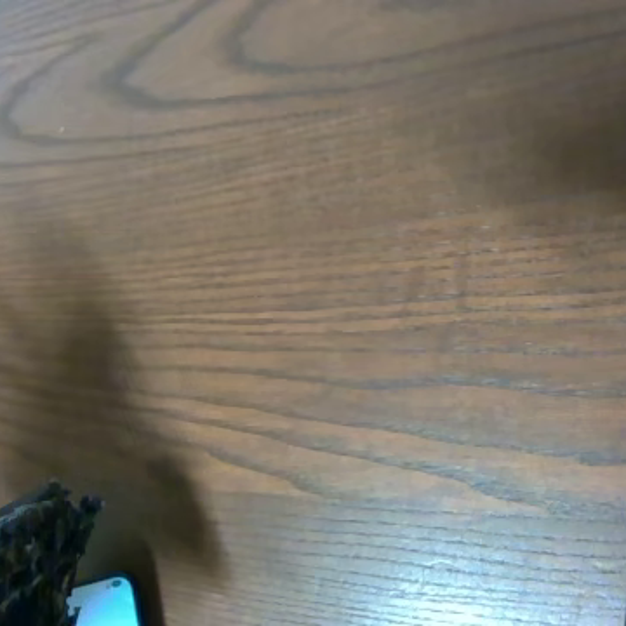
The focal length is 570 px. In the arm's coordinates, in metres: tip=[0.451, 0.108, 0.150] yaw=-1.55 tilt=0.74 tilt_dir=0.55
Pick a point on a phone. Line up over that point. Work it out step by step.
Phone: at (105, 599)
Spot straight below the gripper: (496, 461)
Offset right in the image ~ -0.204 m
Offset up in the image ~ -0.078 m
Image right, in the arm's axes = (cos(yaw), sin(yaw)) = (cos(-1.55), sin(-1.55)) = (0.021, -1.000)
Image up, in the arm's axes = (-sin(yaw), cos(yaw)) = (1.000, 0.021)
Move = offset right * image right + offset up * image up = -0.204 * (0.021, -1.000) + (-0.078) * (1.000, 0.021) = (-0.082, 0.202) m
Goal = tip + move = (0.451, 0.108) + (-0.082, 0.202) = (0.369, 0.310) m
Distance to move = sqrt((-0.082)**2 + 0.202**2) = 0.218 m
Lined up to begin with (within 0.02 m)? 0.218 >= 0.02, so no
